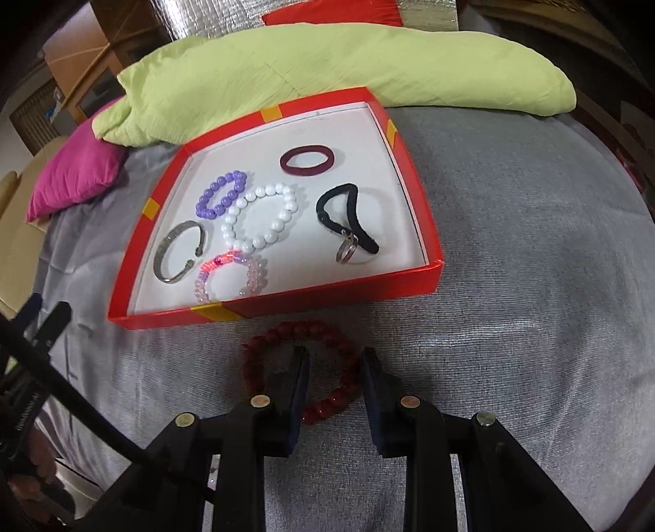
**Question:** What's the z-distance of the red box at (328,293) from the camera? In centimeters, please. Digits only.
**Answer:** 12.6

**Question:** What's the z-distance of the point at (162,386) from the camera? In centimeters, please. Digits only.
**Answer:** 14.7

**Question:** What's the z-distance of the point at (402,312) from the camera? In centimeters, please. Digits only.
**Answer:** 13.5

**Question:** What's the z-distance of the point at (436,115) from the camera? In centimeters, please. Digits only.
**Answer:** 22.6

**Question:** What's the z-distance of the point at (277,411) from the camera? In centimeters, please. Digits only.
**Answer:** 7.7

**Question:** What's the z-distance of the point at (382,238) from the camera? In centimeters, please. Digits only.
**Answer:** 15.5

